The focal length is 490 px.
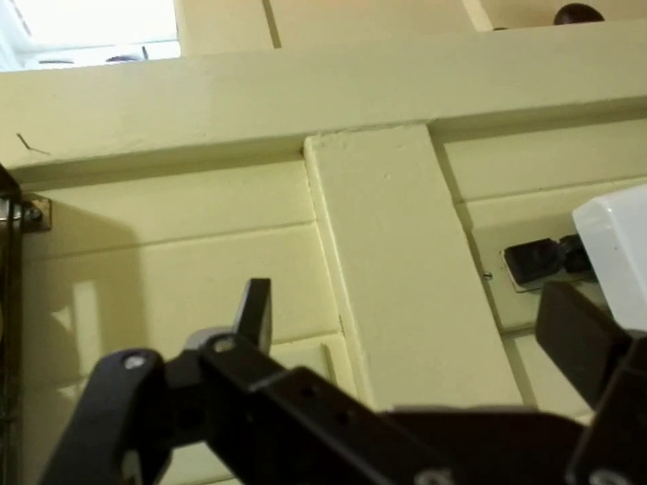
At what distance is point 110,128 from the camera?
0.35 metres

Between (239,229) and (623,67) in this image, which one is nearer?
(239,229)

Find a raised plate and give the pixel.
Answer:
[309, 359]

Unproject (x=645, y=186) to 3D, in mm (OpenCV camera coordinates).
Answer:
(209, -36, 327)

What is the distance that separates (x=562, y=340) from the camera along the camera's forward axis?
14.5cm

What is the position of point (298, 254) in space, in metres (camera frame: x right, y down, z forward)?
(-0.018, 0.009, 0.358)

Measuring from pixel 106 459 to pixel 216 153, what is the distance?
312 millimetres

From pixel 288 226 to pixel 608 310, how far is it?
9.25 inches

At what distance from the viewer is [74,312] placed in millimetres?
317

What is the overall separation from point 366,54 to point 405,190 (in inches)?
5.33

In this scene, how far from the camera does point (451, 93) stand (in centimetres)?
41.3

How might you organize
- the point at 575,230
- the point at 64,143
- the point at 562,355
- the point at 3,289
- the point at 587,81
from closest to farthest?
the point at 562,355
the point at 3,289
the point at 64,143
the point at 575,230
the point at 587,81

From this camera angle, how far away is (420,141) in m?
0.39

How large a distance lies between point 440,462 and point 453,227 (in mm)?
296

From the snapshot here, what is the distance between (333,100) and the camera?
0.39 metres

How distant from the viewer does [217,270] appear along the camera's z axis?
344 millimetres

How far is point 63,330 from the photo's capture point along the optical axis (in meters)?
0.31

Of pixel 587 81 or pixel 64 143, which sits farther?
pixel 587 81
